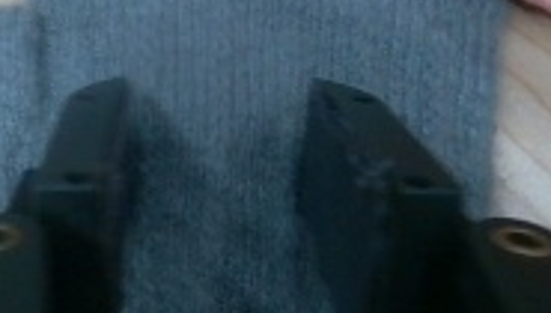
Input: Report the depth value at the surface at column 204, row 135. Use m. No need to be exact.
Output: Approx. 0.10 m
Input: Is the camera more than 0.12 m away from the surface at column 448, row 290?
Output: No
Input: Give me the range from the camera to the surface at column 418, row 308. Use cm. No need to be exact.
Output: Approx. 7 cm
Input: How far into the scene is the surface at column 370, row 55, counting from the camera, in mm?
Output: Approx. 104 mm
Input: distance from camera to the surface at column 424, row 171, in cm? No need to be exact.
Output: Approx. 8 cm
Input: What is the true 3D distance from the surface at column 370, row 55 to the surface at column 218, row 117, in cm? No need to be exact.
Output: Approx. 3 cm
